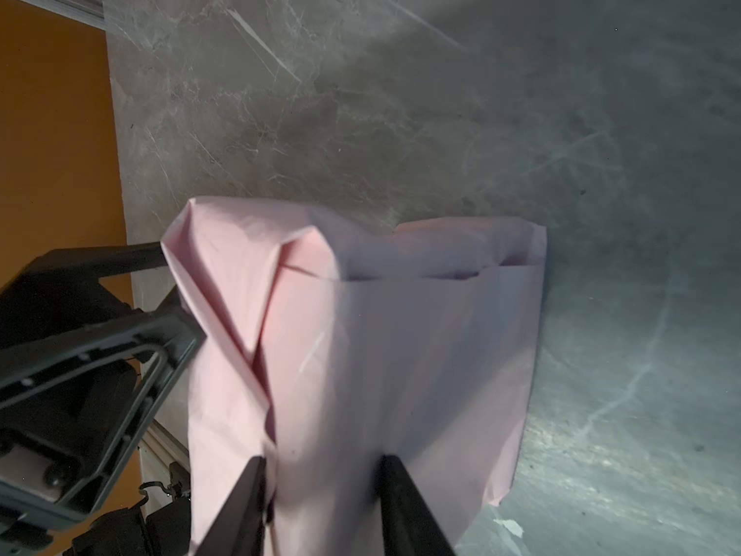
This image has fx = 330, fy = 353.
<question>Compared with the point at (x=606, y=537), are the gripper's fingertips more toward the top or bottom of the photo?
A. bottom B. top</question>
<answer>B. top</answer>
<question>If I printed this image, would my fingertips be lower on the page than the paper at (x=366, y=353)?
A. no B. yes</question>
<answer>B. yes</answer>
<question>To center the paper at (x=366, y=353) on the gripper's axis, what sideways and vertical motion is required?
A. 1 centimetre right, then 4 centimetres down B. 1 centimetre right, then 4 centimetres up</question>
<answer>B. 1 centimetre right, then 4 centimetres up</answer>
